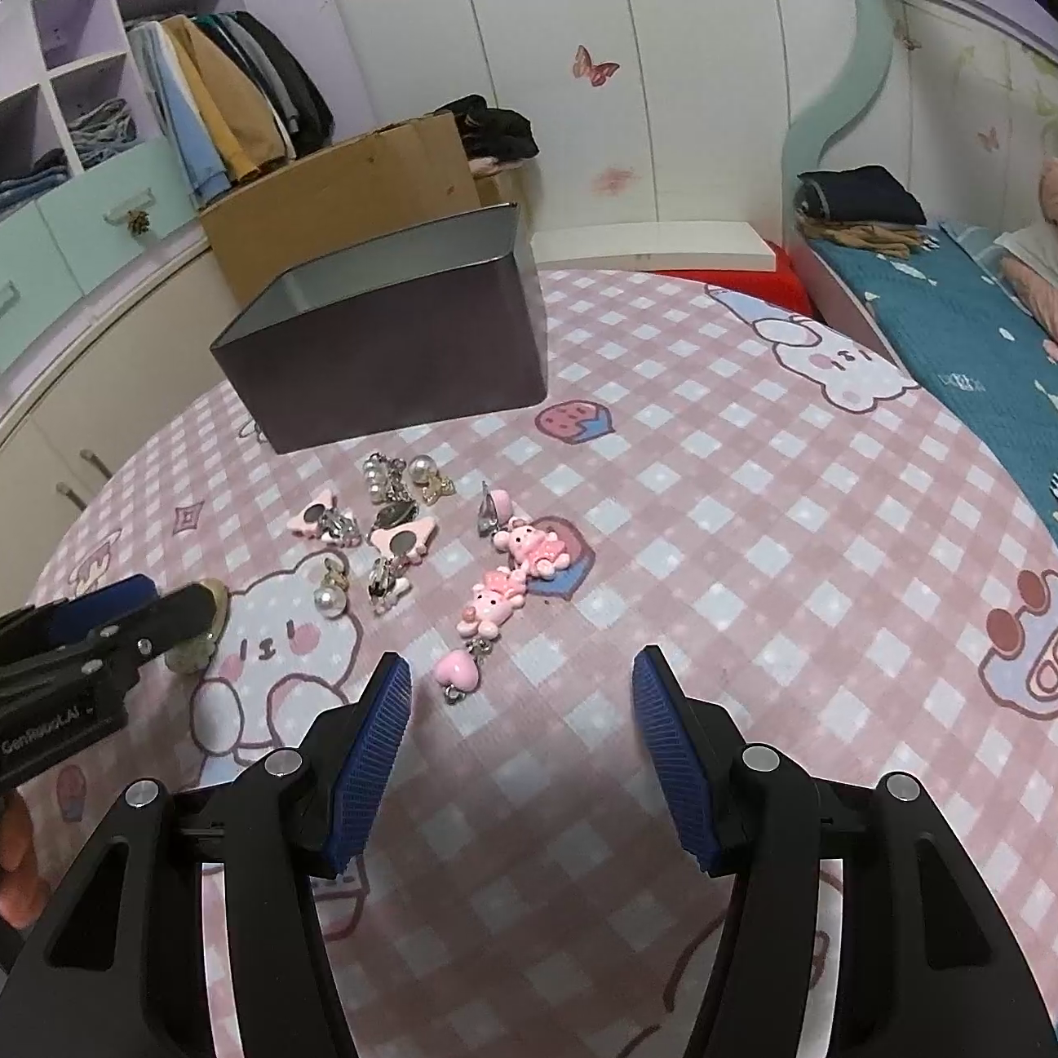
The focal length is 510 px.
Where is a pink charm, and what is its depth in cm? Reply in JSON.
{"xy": [500, 594], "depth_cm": 15.2}
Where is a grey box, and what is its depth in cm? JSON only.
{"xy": [423, 321], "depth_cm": 18.1}
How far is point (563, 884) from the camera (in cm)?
10.0
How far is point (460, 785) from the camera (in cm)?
12.2
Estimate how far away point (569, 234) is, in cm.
124.1
